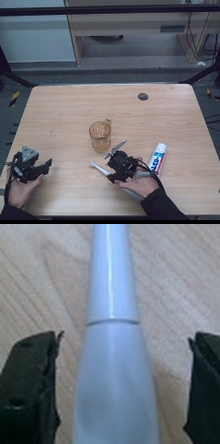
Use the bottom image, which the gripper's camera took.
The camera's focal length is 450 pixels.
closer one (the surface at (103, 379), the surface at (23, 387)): The surface at (23, 387).
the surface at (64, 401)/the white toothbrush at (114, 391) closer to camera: The white toothbrush at (114, 391).
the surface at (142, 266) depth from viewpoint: 145mm.
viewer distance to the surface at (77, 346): 141mm.
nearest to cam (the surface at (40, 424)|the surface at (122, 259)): The surface at (40, 424).
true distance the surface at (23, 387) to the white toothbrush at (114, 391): 33mm.
